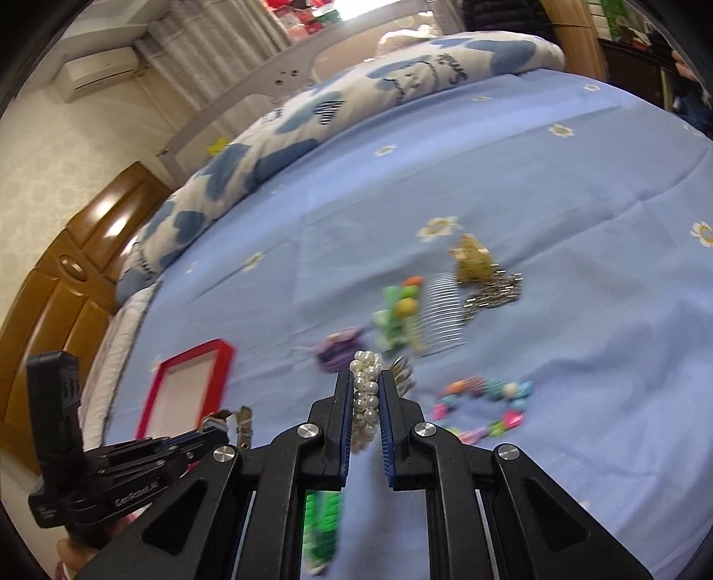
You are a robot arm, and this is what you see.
Input: Not the pixel distance, the real one: how far is the spot at [397, 422] from the spot at [336, 202] in inches?
Output: about 16.6 in
Input: Not the pixel distance, the real one: how far is the spot at [259, 396] from the spot at [304, 301] in inches?
Output: about 4.8 in
Input: Not the pixel distance, the real one: how far is the spot at [256, 169] from the spot at [327, 358] in inches?
Output: about 28.7 in
Input: The spot at [586, 244] or the spot at [259, 396], farther from camera?
Output: the spot at [259, 396]
Input: Checking: how far is the spot at [336, 202] from my camera right now in inches?
Output: about 17.5 in
